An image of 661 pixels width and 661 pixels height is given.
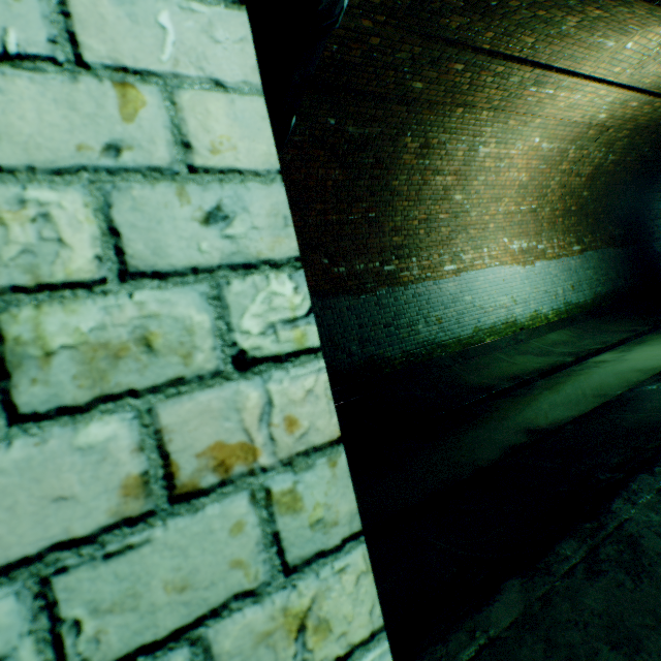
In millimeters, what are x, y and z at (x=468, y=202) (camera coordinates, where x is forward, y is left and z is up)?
(7336, -3060, 2831)

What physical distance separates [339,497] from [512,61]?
646 centimetres

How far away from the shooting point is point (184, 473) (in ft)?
0.88

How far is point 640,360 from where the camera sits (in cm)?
546

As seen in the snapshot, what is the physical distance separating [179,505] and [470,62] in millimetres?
6013

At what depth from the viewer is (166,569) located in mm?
255

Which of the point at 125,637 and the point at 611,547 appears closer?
the point at 125,637

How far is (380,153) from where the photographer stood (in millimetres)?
5691

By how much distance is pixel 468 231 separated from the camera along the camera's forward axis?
297 inches

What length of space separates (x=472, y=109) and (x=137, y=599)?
724 cm

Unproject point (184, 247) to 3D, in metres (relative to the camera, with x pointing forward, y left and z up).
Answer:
(0.29, 0.13, 0.07)

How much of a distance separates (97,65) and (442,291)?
735 cm

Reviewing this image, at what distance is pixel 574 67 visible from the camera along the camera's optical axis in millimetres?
5270

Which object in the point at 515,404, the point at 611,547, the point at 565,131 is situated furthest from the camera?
the point at 565,131

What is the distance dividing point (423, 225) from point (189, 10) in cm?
718

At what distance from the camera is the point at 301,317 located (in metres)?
0.33

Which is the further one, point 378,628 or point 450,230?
point 450,230

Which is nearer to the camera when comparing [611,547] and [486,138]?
[611,547]

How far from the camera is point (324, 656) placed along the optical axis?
295mm

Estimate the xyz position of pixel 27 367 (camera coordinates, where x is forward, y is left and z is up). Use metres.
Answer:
(0.24, 0.22, -0.03)

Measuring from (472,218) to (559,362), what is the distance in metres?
3.58

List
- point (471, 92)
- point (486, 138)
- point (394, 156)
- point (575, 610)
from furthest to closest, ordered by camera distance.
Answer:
point (486, 138)
point (394, 156)
point (471, 92)
point (575, 610)

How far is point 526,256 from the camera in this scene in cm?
845
